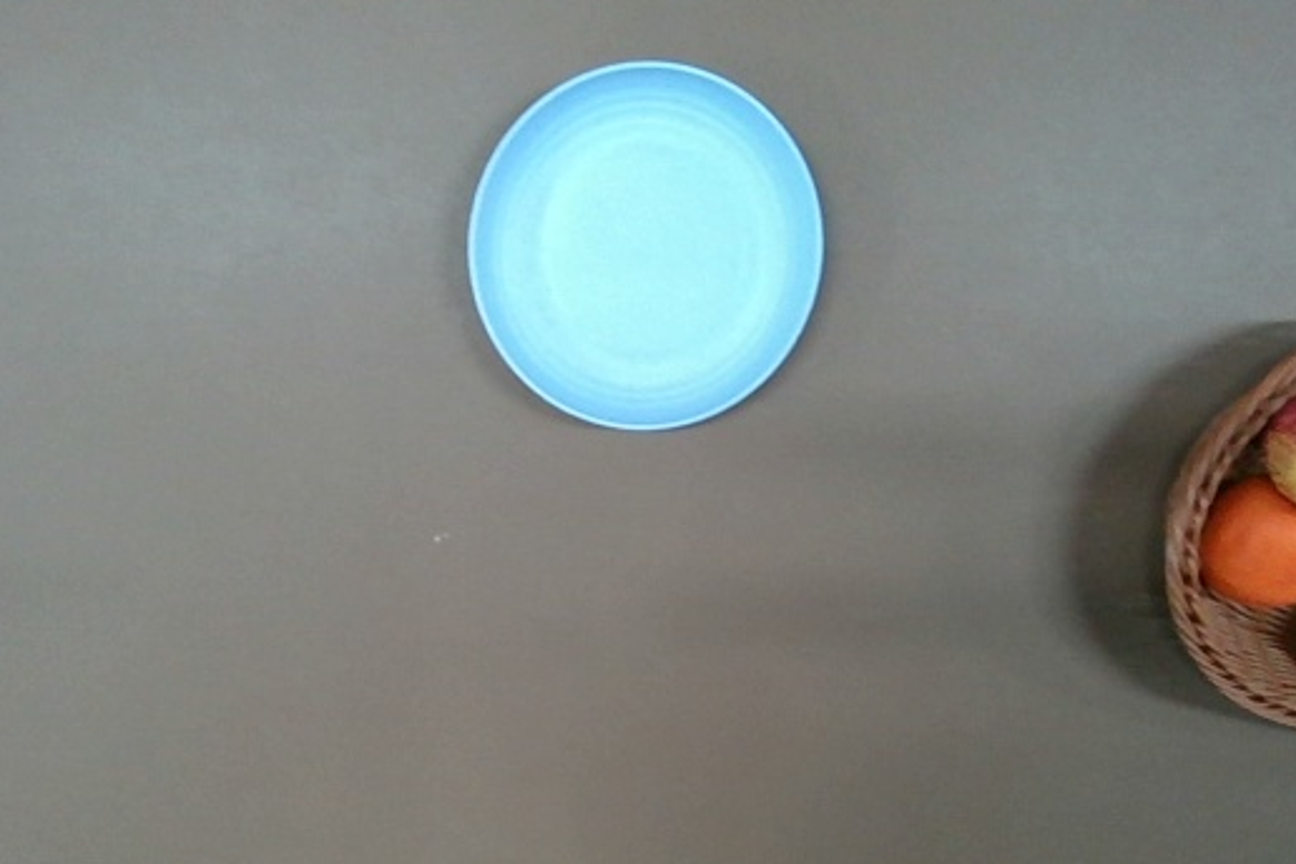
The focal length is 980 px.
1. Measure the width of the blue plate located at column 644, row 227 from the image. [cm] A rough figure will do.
20
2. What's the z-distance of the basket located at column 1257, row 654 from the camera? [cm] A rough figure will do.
60
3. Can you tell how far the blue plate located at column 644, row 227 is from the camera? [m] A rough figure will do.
0.56
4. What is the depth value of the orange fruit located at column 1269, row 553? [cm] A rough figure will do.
53
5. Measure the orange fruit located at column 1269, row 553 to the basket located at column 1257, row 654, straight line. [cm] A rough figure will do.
10
